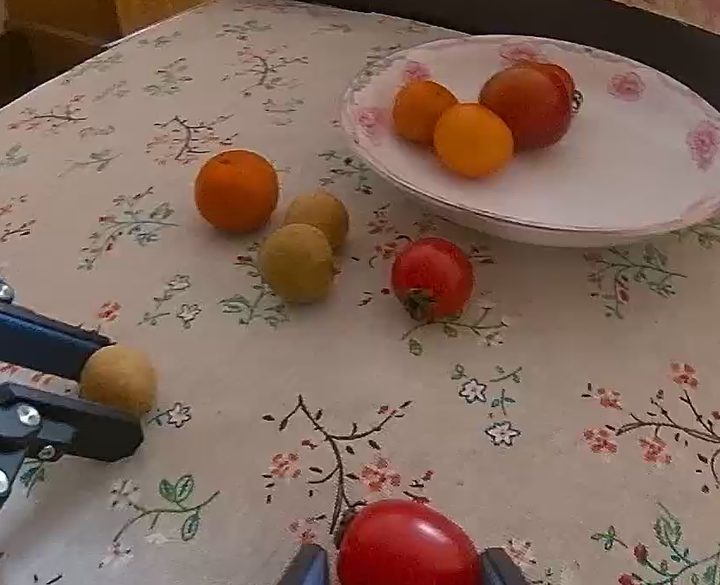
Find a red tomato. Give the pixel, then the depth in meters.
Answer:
(408, 561), 0.124 meters

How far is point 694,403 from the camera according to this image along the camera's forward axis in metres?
0.194

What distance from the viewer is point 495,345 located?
0.718ft

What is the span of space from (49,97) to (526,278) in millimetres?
344

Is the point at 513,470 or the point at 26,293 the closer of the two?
the point at 513,470

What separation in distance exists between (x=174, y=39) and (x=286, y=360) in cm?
33.4

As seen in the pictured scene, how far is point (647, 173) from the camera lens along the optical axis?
27.6cm

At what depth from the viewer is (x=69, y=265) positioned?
0.265 metres

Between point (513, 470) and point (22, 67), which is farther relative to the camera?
point (22, 67)

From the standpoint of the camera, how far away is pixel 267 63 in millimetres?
400

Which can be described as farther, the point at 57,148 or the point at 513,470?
the point at 57,148

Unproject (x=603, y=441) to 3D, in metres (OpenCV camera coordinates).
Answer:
(0.076, 0.045, 0.187)

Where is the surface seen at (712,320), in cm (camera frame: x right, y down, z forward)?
(13.5, 0.6, 22.1)

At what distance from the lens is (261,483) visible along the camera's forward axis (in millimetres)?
185

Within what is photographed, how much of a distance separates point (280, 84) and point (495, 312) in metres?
0.220

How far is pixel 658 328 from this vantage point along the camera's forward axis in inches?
8.66

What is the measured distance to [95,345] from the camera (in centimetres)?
20.4

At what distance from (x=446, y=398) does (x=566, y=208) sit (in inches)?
4.30
